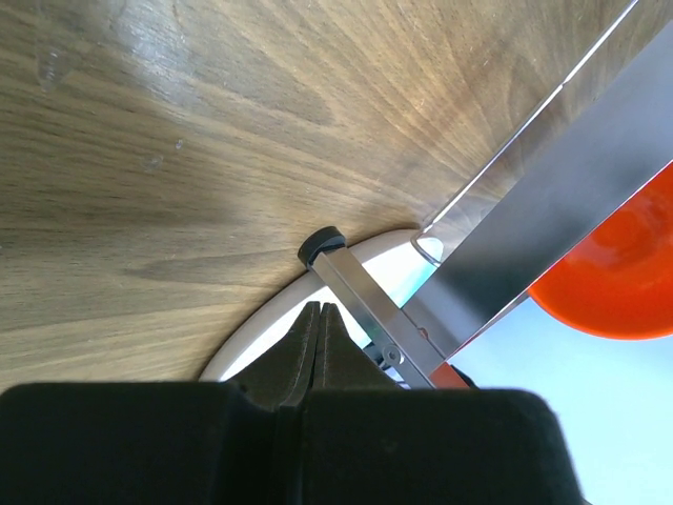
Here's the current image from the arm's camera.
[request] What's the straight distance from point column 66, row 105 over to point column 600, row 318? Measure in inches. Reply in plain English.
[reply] Close to 10.7 inches.
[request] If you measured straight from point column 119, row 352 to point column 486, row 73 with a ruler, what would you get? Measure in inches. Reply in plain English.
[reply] I get 7.5 inches.
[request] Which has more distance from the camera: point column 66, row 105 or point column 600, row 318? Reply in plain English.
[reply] Point column 600, row 318, it's more distant.
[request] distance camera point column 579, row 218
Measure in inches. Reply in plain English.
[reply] 5.5 inches, roughly.
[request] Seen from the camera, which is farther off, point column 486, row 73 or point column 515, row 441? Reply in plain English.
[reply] The more distant is point column 486, row 73.
